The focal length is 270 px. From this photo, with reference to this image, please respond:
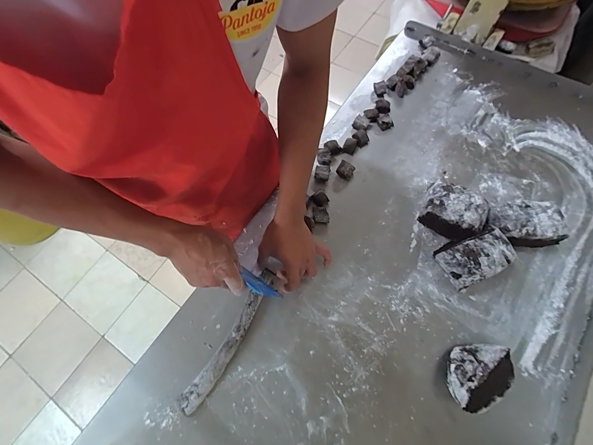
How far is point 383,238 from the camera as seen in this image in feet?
1.763

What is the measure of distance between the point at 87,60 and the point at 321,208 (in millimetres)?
424

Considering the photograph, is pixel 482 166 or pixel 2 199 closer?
pixel 2 199

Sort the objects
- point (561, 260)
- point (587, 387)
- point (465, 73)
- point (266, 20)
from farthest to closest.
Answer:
point (465, 73) > point (561, 260) > point (587, 387) > point (266, 20)

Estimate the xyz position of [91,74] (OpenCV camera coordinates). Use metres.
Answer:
(-0.146, -0.105, 0.191)

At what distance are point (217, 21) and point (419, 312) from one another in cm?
50.4

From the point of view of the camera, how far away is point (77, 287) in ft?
4.290

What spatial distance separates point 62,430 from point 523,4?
2.166m

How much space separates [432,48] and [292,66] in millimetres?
541

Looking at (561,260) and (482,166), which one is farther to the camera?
(482,166)

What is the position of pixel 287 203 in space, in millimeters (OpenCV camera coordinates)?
(-15, -31, 437)

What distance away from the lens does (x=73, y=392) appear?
1.170 metres

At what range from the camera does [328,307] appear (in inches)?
19.25

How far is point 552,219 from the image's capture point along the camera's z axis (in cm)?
47.5

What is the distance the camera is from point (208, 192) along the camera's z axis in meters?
0.419

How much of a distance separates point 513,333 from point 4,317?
6.457 feet

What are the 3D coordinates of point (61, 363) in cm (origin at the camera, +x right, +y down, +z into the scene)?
(-106.1, 63.5, 121.5)

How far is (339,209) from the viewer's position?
22.11 inches

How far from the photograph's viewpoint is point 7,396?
3.803 feet

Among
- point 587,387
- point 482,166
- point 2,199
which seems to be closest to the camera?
point 2,199

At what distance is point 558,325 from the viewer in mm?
470

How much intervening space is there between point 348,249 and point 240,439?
0.360 metres

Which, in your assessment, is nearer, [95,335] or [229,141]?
[229,141]
